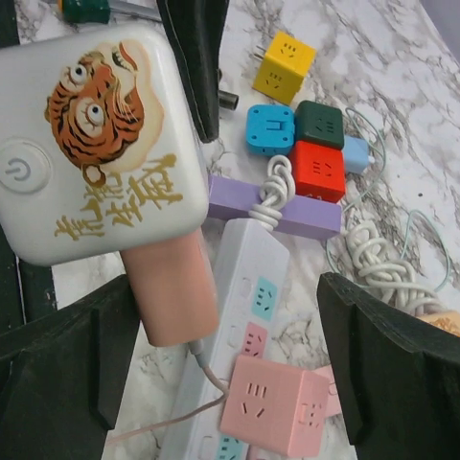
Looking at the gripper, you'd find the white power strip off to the right in this shot.
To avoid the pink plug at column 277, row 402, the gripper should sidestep left.
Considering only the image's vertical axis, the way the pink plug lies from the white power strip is down.
